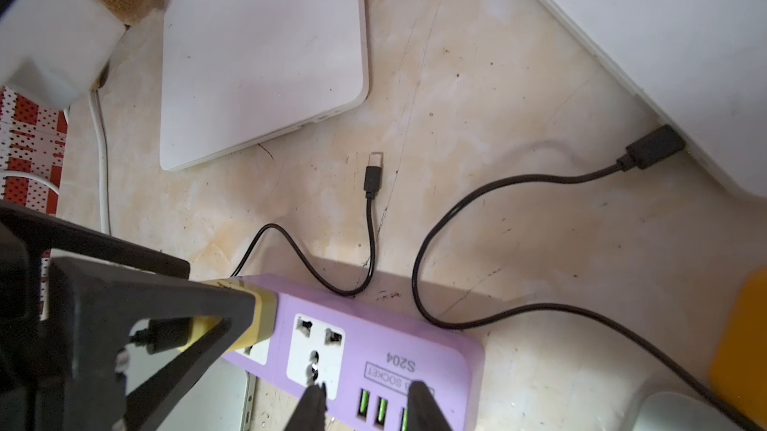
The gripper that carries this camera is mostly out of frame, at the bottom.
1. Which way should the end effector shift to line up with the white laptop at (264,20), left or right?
left
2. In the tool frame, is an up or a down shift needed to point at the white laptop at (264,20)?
up
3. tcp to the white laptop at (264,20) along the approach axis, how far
roughly 20.7 cm
